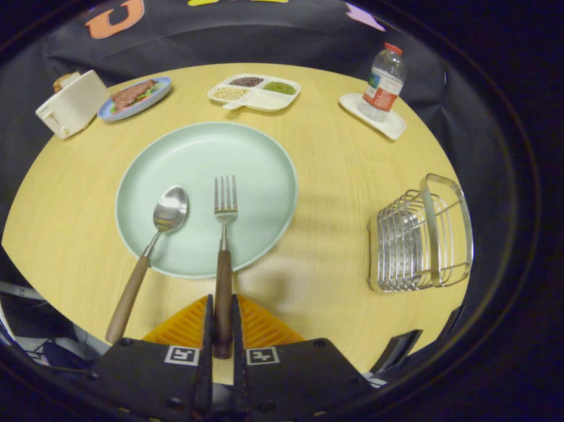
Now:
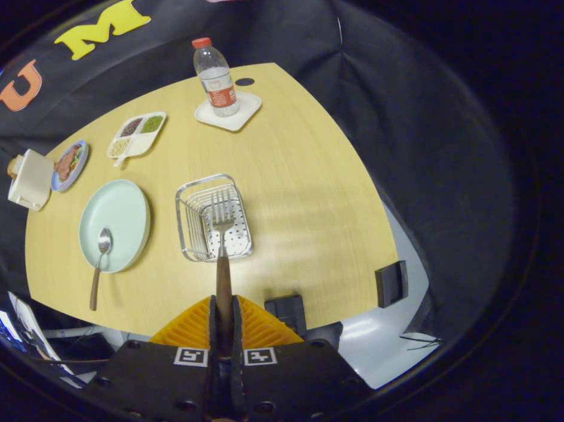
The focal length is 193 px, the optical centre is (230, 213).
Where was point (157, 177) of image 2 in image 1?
[297, 146]
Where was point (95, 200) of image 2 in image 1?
[173, 140]
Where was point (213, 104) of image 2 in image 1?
[372, 101]
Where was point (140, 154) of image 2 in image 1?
[265, 110]
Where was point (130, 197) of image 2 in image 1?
[249, 155]
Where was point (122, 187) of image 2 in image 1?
[237, 137]
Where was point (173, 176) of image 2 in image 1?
[323, 153]
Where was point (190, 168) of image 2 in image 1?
[345, 153]
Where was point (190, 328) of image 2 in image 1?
on the gripper
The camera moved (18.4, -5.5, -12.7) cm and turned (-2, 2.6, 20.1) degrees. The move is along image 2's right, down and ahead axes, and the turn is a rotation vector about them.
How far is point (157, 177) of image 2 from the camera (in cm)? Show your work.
In image 1: (297, 146)
Lens distortion: too large to triangulate
Estimated depth: about 36.4 cm
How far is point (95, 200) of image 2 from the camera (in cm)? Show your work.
In image 1: (173, 140)
Lens distortion: too large to triangulate
Estimated depth: about 36.1 cm
